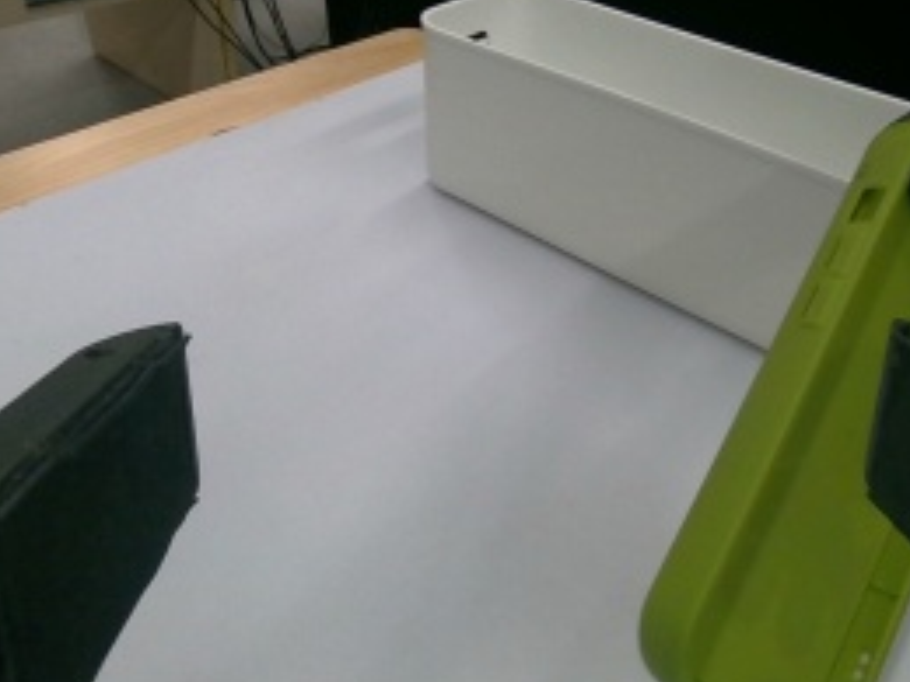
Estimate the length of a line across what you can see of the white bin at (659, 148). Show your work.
Real size ≈ 12.6 cm
Edge pixels: (574, 252), (680, 31)
Size in the image = √((680 - 574)² + (252 - 31)²) = 245 px
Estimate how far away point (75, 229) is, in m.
0.381
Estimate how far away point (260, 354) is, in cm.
32.2
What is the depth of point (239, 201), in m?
0.410
